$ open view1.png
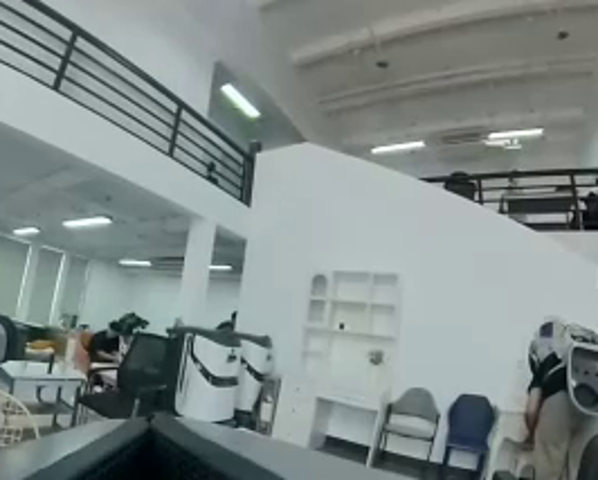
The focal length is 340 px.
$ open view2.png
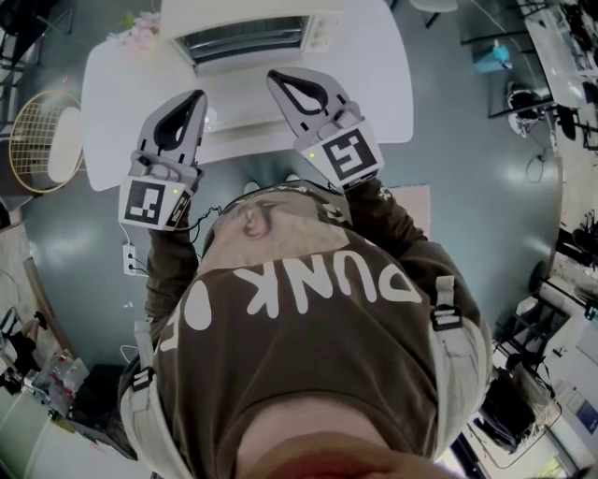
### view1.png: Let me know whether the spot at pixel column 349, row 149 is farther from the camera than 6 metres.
Yes

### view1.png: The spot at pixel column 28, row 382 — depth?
About 1.82 metres

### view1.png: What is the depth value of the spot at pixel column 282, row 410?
About 3.19 metres

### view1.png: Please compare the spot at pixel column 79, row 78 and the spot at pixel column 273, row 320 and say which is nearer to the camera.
The spot at pixel column 79, row 78

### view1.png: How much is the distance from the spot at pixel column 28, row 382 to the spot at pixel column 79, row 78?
About 2.81 metres

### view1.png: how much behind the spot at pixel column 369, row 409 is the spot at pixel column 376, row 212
About 0.68 metres

